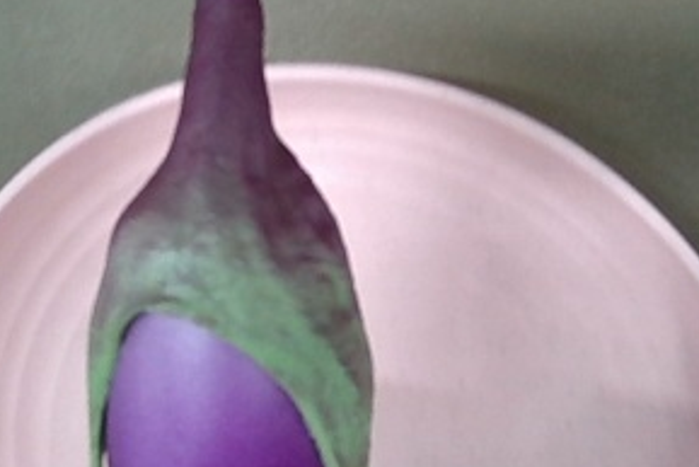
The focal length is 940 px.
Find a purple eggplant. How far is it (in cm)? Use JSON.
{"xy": [230, 373], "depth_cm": 10.7}
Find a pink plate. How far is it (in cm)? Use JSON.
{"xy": [579, 439], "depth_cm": 21.0}
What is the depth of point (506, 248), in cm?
20.5
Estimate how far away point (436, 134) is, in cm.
19.5
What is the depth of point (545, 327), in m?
0.207
